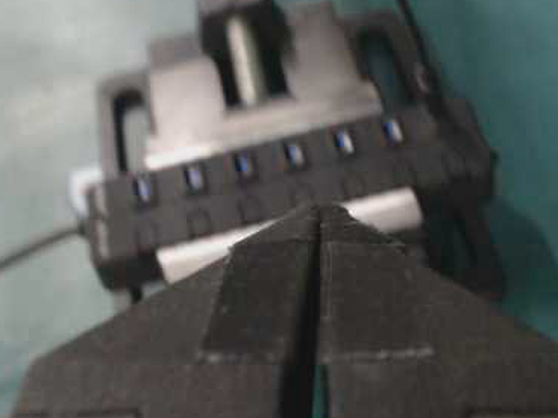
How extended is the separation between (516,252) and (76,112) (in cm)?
23.9

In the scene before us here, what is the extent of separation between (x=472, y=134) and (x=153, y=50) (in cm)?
18.1

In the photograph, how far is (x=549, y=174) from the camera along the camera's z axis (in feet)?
1.45

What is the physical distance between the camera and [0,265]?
40.6cm

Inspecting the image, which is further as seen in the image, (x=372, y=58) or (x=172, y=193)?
(x=372, y=58)

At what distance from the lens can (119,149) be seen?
0.49m

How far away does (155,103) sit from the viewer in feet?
1.54

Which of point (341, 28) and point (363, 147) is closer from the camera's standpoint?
point (363, 147)

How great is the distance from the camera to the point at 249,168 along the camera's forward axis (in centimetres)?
39.7

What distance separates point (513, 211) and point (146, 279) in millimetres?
163

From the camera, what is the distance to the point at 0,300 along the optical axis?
453mm

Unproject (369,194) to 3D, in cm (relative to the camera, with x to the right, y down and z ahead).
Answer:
(3.5, -0.5, 38.2)

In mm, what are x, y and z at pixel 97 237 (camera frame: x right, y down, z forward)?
(-70, 11, 389)

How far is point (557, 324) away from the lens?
0.40 meters

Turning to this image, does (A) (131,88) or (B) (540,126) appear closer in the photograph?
(B) (540,126)

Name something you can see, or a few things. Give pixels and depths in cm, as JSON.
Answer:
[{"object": "hub", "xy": [269, 187], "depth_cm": 39.2}]

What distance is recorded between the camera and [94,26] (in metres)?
0.56
